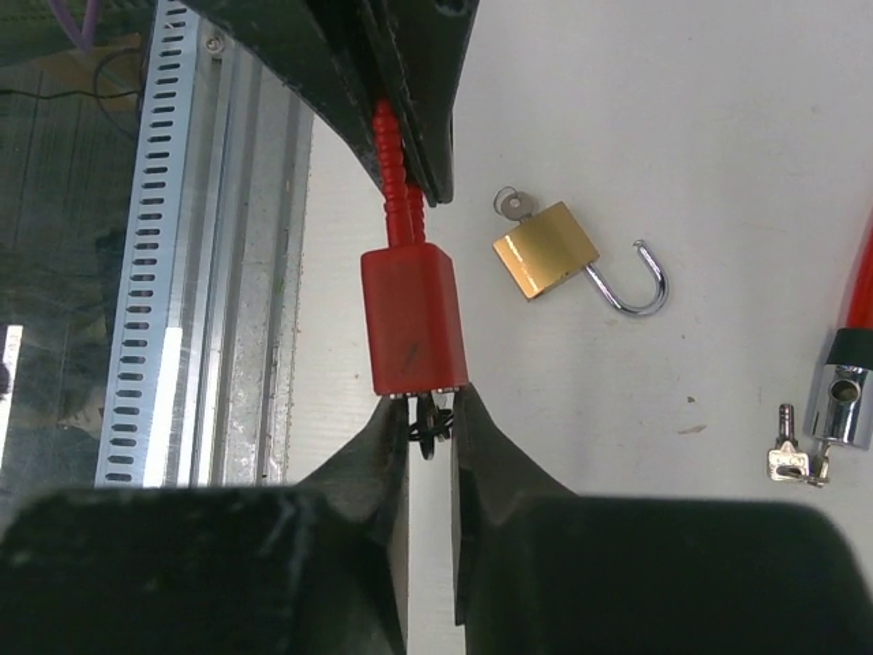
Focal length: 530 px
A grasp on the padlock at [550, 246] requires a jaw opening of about 1.9in.
